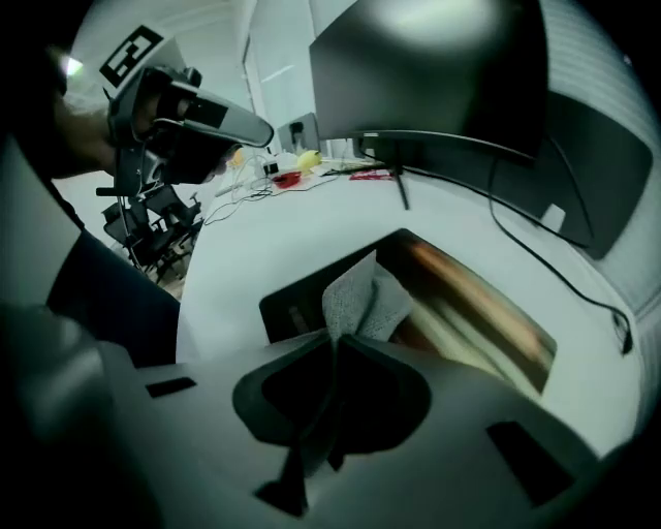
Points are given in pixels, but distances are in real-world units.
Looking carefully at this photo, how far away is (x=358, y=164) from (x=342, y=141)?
0.338 m

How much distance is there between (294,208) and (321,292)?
0.230 meters

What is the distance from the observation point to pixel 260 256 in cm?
21.6

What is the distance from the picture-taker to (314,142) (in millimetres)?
751

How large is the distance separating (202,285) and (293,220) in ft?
0.612

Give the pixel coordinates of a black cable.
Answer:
(557, 270)

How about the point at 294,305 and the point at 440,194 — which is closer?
the point at 294,305

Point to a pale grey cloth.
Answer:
[368,298]

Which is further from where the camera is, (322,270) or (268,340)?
(322,270)

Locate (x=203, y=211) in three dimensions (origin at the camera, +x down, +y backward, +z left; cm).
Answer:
(-106.8, -270.8, 275.0)

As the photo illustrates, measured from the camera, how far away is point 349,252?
19.2 centimetres

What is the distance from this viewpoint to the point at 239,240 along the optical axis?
264mm

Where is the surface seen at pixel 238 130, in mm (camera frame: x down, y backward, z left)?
(-106, -93, 77)

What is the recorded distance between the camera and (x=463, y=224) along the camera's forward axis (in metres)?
0.199

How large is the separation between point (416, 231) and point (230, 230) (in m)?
0.355

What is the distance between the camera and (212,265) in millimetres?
225

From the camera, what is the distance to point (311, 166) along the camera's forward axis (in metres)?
0.514

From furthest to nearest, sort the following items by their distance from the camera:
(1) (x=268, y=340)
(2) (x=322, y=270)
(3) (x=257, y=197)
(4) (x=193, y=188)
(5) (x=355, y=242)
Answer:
(4) (x=193, y=188) > (3) (x=257, y=197) > (5) (x=355, y=242) > (2) (x=322, y=270) > (1) (x=268, y=340)

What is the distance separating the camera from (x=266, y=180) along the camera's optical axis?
0.476 meters
